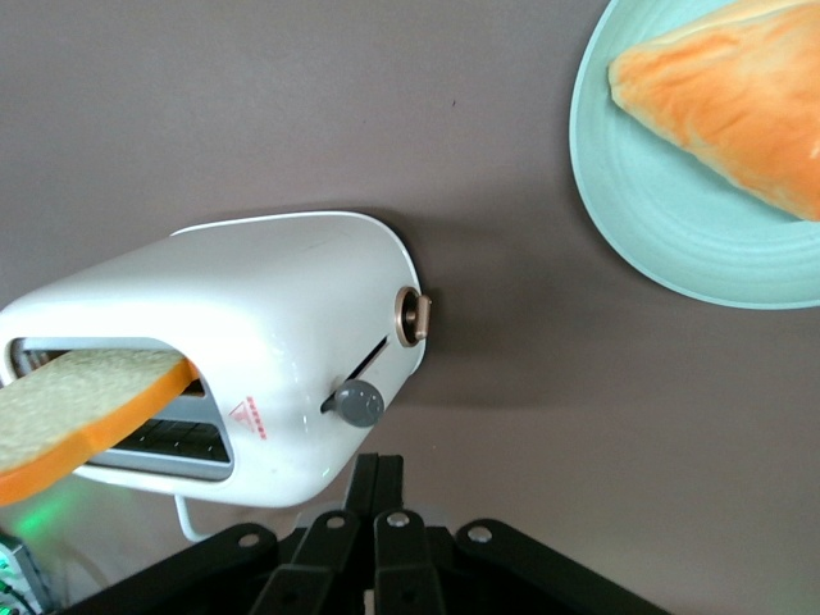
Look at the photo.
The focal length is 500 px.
Q1. Would you mind estimating how wide the toaster button is? Answer in mm. A rough figure will do. Format: JSON
A1. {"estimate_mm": 23}

Q2. Work out whether the toaster button or the pale green plate is the more distant one. Format: JSON
A2. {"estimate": "pale green plate"}

Q3. distance from camera to the round knob? Answer in mm. A rough figure will do. Format: JSON
A3. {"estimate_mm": 318}

